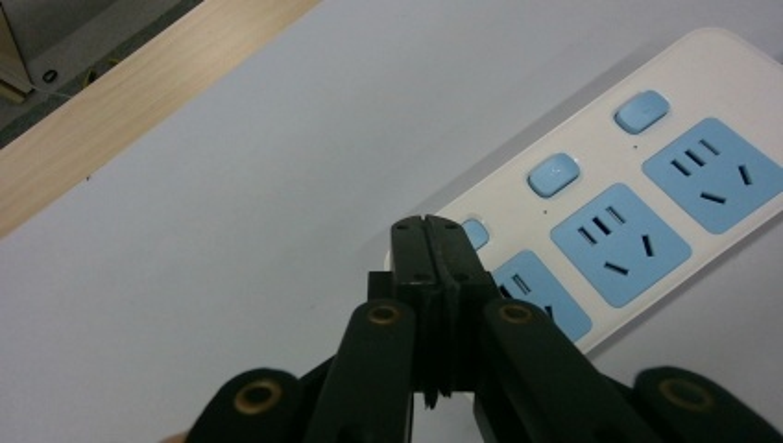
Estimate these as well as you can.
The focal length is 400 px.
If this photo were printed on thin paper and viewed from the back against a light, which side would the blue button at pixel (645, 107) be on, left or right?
left
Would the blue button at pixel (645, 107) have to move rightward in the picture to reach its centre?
no
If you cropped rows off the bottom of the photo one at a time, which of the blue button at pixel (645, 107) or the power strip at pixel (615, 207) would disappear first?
the power strip
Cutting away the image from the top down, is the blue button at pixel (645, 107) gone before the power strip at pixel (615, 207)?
yes
